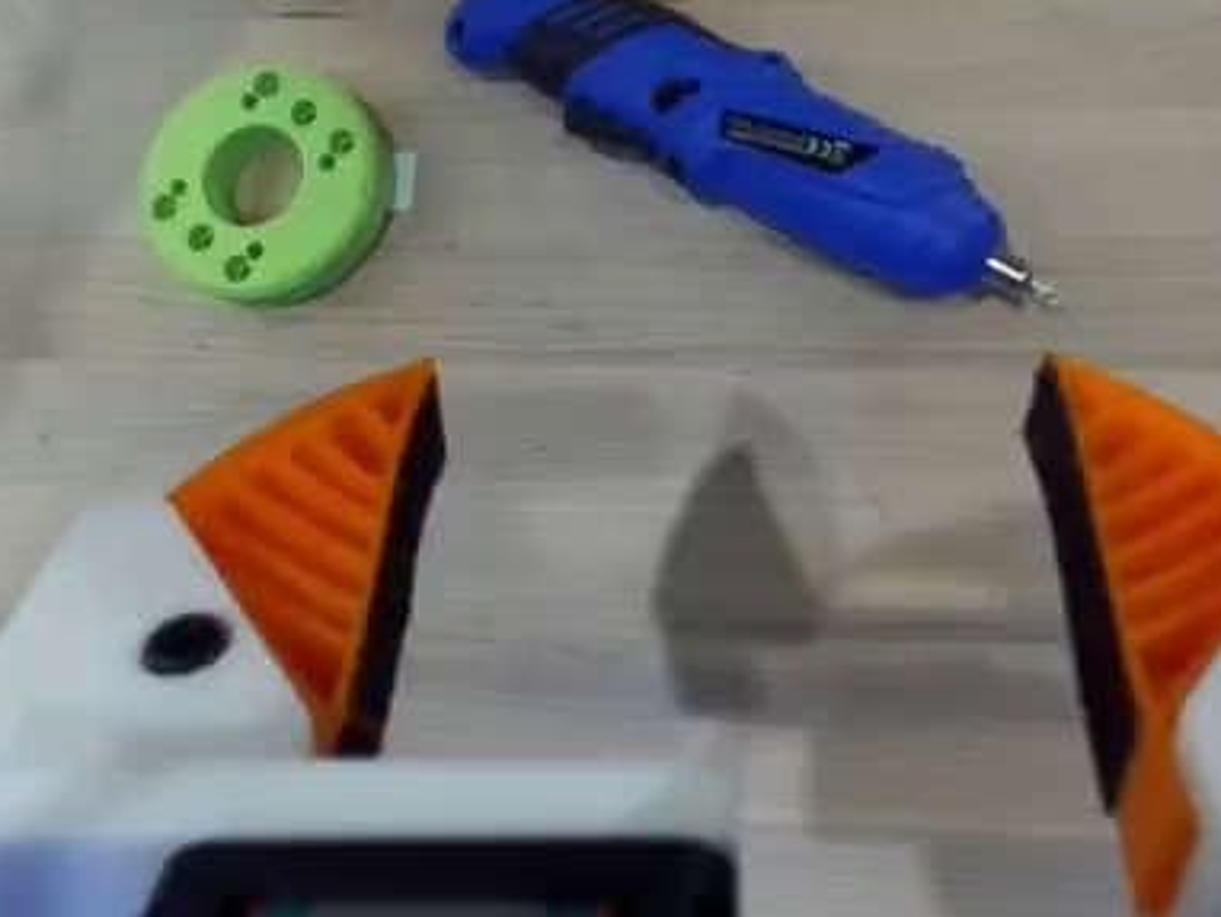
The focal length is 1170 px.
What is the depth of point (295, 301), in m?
0.426
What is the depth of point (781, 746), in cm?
37.7
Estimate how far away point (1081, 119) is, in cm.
40.6
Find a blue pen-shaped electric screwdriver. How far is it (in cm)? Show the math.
Pixel: (695, 103)
Edge pixels: (729, 206), (796, 72)
Span in the image = sqrt((796 - 729)^2 + (206 - 72)^2) = 150 px
Actual span ≈ 4.7 cm
Distance = focal length * actual span / span in the image = 1170 * 4.7 / 150 = 36.7 cm
